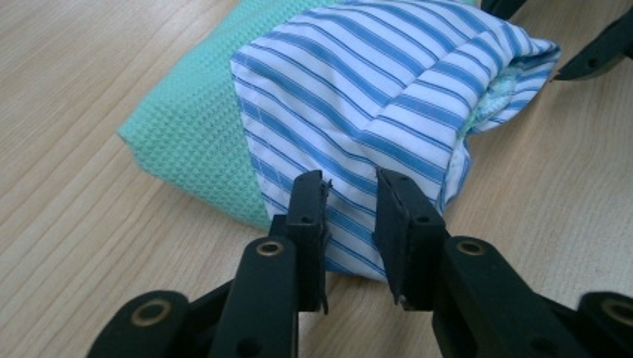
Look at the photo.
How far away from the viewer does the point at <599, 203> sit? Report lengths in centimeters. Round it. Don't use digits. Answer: Thirteen centimetres
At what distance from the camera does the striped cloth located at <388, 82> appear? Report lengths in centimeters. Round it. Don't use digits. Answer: Ten centimetres
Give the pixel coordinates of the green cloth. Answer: <194, 127>
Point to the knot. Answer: No knot in this image
